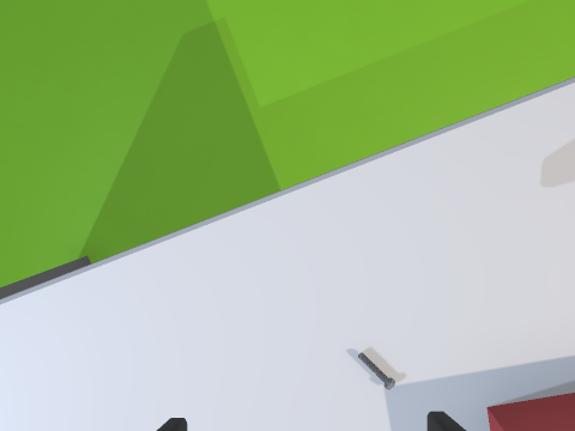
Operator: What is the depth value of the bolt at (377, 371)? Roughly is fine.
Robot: 19 centimeters.
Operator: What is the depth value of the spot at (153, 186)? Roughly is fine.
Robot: 82 centimeters.
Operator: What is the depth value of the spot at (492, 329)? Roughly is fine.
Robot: 19 centimeters.
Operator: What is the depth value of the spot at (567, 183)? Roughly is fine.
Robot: 18 centimeters.
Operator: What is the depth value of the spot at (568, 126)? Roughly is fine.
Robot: 18 centimeters.
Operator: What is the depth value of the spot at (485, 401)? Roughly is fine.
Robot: 20 centimeters.
